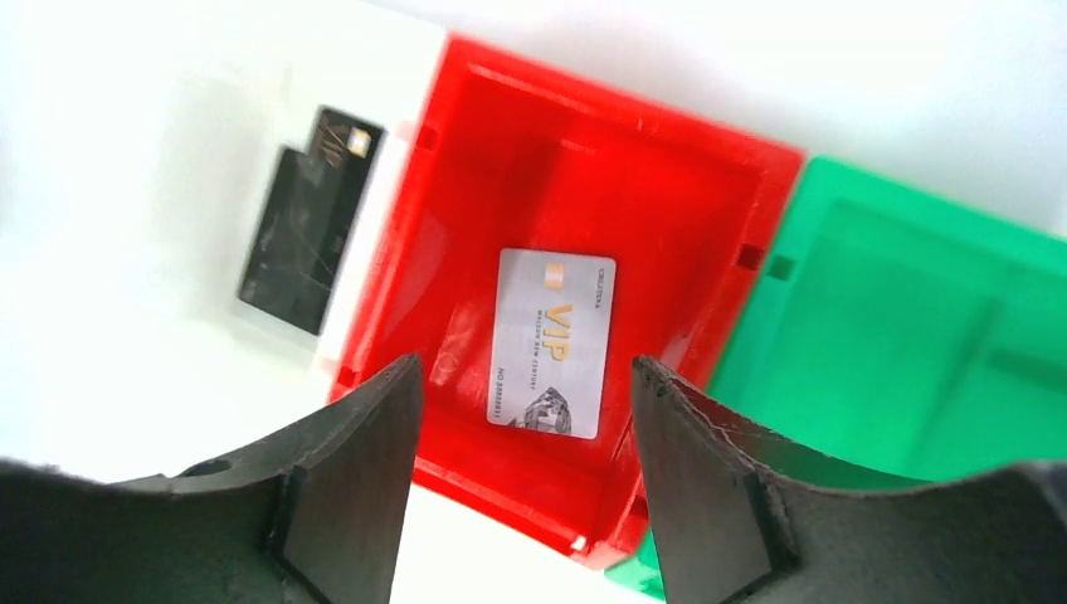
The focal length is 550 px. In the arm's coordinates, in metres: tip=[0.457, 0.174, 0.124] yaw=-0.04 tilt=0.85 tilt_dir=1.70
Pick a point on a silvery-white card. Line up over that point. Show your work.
Silvery-white card: pixel (554, 286)
Where the gripper would land: (569, 327)
Offset right in the image: about -0.007 m
Offset up in the image: about 0.019 m
Image right, in the arm's axes = (cos(yaw), sin(yaw)) = (cos(-0.04), sin(-0.04)) = (0.999, -0.040)
Image up, in the arm's axes = (-sin(yaw), cos(yaw)) = (0.040, 0.999)
Move = offset right * image right + offset up * image up = -0.007 * (0.999, -0.040) + 0.019 * (0.040, 0.999) = (-0.006, 0.019) m
New position = tip + move = (0.457, 0.174) + (-0.006, 0.019) = (0.451, 0.193) m
Length of the move = sqrt((-0.006)^2 + 0.019^2) = 0.01992 m
Lined up before moving (within 0.02 m)? 0.01992 < 0.02, so yes
